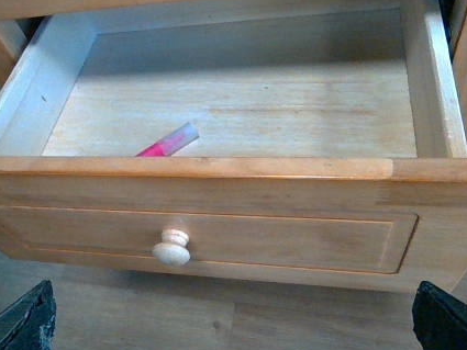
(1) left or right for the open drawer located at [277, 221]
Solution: right
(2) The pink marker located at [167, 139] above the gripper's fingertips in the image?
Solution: yes
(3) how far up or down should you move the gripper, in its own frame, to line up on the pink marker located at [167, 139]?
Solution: 8.4 cm down
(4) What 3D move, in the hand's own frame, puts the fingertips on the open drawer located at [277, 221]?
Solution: 4.3 cm right, 7.2 cm down, 13.9 cm forward
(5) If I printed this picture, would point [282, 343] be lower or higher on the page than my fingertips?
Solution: lower
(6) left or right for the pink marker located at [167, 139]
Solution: left
